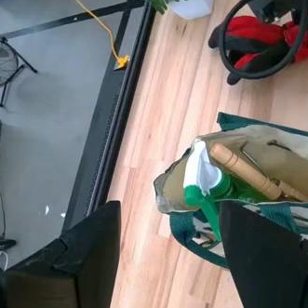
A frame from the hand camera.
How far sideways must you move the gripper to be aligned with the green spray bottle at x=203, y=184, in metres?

Probably 0.044 m right.

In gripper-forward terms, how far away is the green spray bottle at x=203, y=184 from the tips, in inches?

Around 6.4 in forward.

